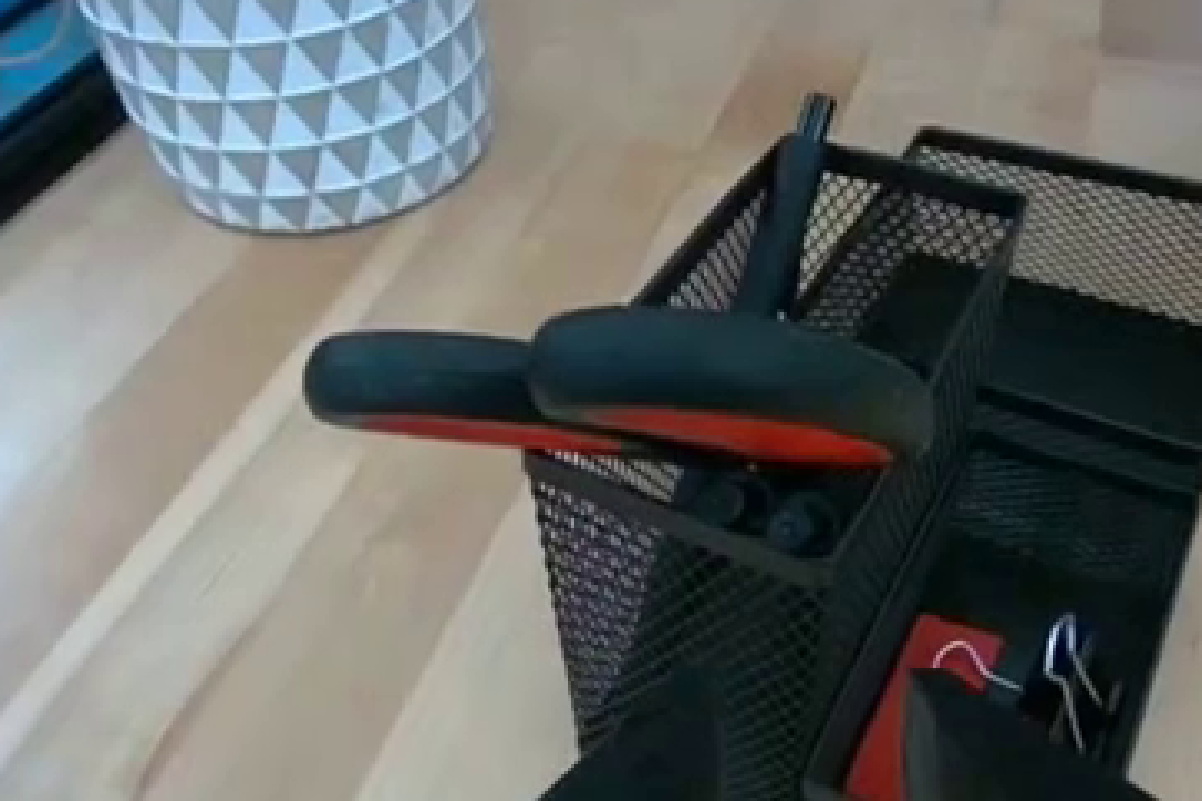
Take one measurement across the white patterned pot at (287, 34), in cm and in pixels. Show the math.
True size ≈ 12.3 cm
Edges: (114, 78), (486, 78)
Size in pixels = 486 - 114 = 372 px
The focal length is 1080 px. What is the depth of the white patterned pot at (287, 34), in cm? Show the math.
Distance from the camera = focal length * true size / size in pixels = 1080 * 12.3 / 372 = 35.7 cm
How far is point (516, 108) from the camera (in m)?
0.44
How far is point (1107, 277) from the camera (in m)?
0.32
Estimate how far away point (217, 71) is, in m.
0.34
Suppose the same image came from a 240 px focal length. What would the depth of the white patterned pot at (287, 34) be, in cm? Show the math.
Distance from the camera = focal length * true size / size in pixels = 240 * 12.3 / 372 = 7.9 cm
